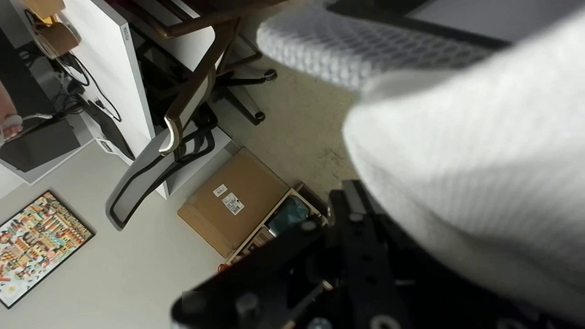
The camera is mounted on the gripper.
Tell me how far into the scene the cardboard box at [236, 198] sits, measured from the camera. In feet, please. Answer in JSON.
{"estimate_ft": 7.6}
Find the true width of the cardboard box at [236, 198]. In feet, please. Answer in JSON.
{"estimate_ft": 1.5}
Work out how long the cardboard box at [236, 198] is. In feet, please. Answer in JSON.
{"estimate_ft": 2.2}
